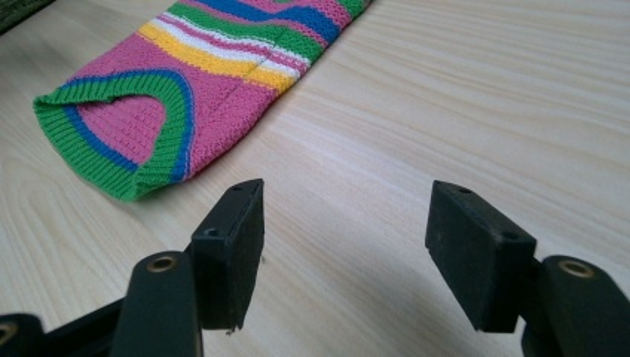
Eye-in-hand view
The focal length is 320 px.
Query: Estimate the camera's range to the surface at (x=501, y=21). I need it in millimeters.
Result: 187
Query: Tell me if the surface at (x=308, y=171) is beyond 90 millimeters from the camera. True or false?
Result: True
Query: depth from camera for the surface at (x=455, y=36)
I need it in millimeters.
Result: 190
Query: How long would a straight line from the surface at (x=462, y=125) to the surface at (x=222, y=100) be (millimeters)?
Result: 136
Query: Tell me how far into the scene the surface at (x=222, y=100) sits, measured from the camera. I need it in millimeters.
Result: 195
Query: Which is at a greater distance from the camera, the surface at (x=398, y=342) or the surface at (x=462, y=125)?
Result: surface at (x=462, y=125)
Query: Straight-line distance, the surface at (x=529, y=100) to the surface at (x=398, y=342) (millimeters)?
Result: 129
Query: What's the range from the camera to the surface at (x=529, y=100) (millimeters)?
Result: 156
